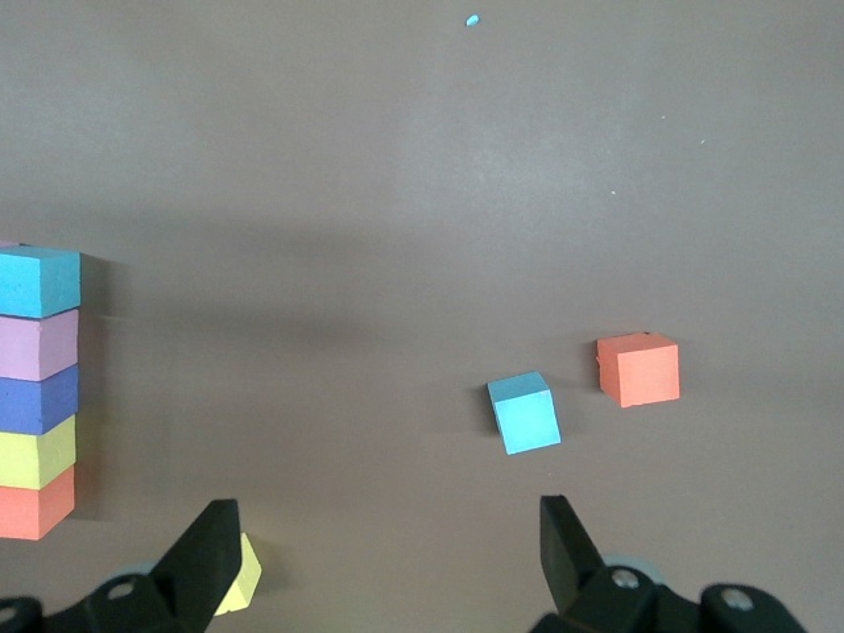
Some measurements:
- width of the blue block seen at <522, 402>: 5.9 cm
